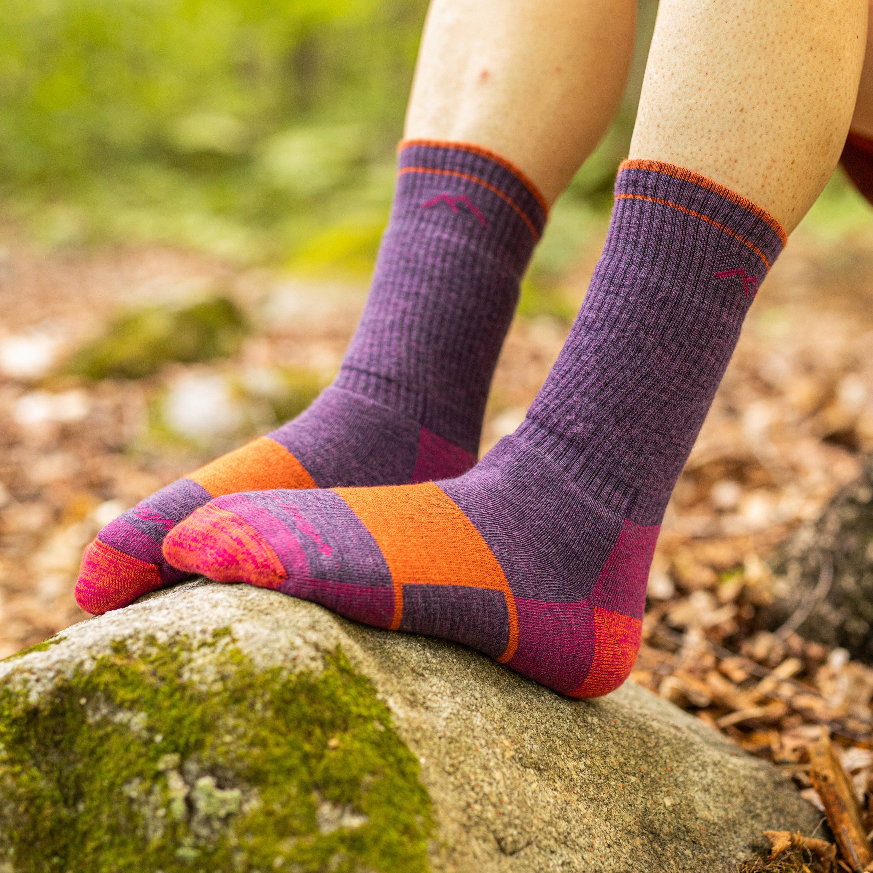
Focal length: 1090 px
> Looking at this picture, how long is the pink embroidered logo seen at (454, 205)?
38mm end to end.
